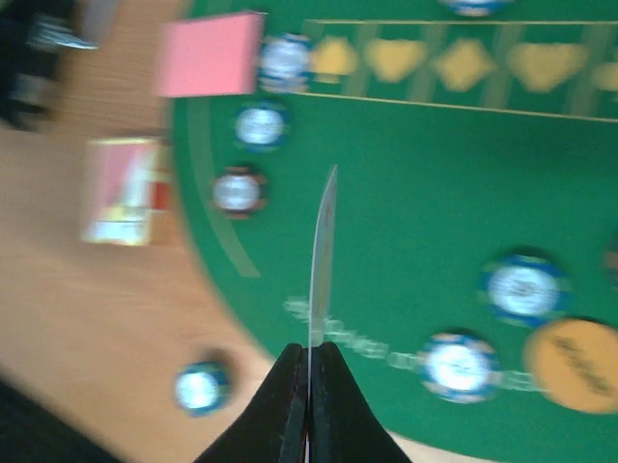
**Question:** Depth estimate for pixel x=125, y=368, please.
Options: 3.0 inches | 6.4 inches | 13.4 inches
**Answer:** 13.4 inches

**Question:** Next, the distance between pixel x=125, y=129 and pixel x=60, y=152.
Options: 2.3 inches | 3.7 inches
**Answer:** 3.7 inches

**Question:** Depth to pixel x=125, y=129, please.
Options: 6.6 inches | 14.0 inches
**Answer:** 14.0 inches

**Question:** Next: pixel x=333, y=442 or pixel x=286, y=334, which is closer to the camera?
Options: pixel x=286, y=334 | pixel x=333, y=442
**Answer:** pixel x=333, y=442

**Question:** Need the closer of pixel x=481, y=446 and pixel x=60, y=152 to the camera.
Options: pixel x=481, y=446 | pixel x=60, y=152
**Answer:** pixel x=481, y=446

